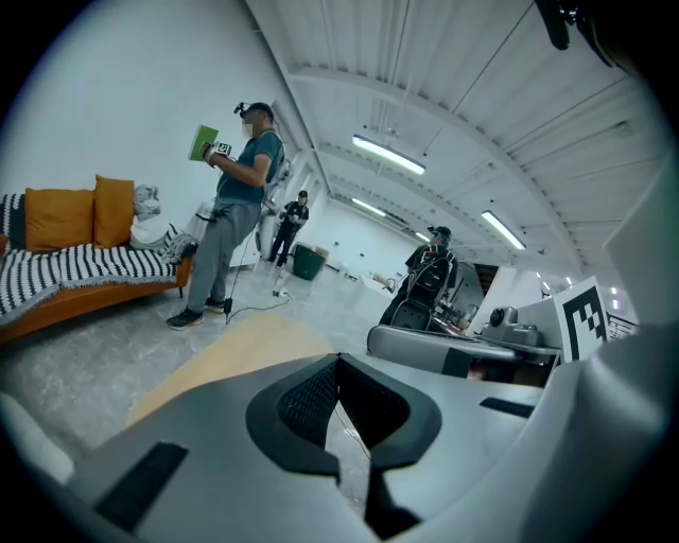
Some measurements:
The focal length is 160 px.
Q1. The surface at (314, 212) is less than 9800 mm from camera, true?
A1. yes

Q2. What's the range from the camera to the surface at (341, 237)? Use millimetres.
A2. 4716

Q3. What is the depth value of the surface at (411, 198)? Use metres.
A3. 3.600

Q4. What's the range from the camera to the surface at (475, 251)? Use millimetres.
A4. 4019

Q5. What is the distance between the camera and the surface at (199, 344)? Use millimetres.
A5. 861

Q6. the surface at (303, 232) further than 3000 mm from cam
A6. yes

